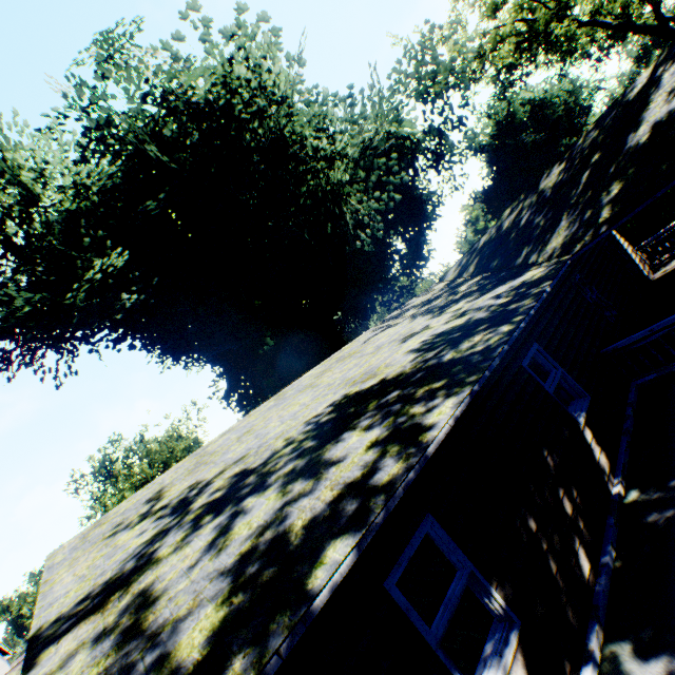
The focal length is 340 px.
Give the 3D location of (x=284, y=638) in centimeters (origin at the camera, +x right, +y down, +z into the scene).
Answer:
(-32, 180, 202)

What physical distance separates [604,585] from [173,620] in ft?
18.2

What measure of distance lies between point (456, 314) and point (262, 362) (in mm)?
16028

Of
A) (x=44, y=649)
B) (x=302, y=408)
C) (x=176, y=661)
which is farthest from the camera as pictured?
(x=302, y=408)

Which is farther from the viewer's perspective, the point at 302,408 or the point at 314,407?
the point at 302,408

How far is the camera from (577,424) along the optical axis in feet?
21.5

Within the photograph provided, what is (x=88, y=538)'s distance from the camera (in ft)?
19.7

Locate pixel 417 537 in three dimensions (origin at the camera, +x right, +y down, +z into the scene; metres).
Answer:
(0.95, 2.40, 4.05)

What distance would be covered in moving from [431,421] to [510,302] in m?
3.91

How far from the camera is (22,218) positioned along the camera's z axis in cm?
1574

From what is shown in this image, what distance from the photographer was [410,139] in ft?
65.6

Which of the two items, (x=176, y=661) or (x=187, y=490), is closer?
(x=176, y=661)

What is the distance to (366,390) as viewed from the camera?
5.78 meters

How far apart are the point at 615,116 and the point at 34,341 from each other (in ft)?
63.7

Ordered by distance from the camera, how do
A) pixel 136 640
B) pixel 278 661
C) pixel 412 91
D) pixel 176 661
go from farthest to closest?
1. pixel 412 91
2. pixel 136 640
3. pixel 176 661
4. pixel 278 661

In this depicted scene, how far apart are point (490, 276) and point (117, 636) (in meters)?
10.6

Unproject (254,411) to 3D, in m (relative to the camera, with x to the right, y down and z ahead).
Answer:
(-2.25, 2.02, 9.16)

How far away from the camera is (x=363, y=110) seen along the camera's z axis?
1375cm

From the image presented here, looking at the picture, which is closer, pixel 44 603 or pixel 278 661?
pixel 278 661

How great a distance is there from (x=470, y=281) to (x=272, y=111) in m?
11.4

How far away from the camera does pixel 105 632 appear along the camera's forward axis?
3.01 meters

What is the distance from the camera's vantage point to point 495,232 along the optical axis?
41.9ft

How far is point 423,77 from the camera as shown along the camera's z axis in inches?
666
